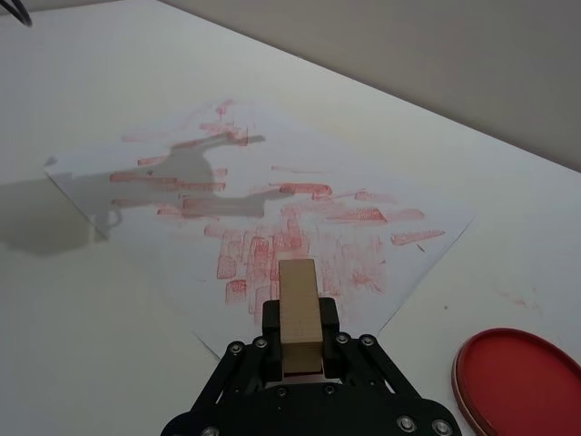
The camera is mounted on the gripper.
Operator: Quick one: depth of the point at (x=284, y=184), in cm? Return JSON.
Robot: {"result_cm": 28.4}
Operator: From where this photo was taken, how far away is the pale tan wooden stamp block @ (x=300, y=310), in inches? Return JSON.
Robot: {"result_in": 6.1}
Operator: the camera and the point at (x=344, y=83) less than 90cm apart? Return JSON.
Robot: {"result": true}
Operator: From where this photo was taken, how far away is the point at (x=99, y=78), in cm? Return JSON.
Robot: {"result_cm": 41.0}
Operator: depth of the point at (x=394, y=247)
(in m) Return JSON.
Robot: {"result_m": 0.240}
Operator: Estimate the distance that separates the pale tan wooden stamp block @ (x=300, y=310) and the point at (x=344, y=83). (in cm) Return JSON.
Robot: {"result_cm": 35.3}
